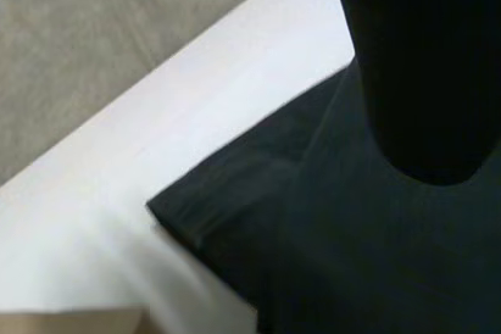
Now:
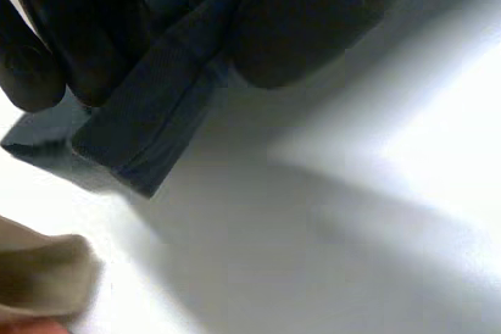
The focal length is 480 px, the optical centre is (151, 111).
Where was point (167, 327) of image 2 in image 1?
out of view
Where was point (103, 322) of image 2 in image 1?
out of view
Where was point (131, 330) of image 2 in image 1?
out of view
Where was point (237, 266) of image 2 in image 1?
out of view
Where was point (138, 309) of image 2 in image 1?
out of view
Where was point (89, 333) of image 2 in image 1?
out of view
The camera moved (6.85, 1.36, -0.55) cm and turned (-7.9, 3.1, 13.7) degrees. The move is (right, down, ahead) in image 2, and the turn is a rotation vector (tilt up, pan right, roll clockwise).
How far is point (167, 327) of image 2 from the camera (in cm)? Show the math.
Same point in image 1: out of view, so can't triangulate
Depth by eye ≈ 19.0 cm
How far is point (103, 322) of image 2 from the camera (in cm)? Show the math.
Same point in image 1: out of view, so can't triangulate
Depth by eye ≈ 21.1 cm
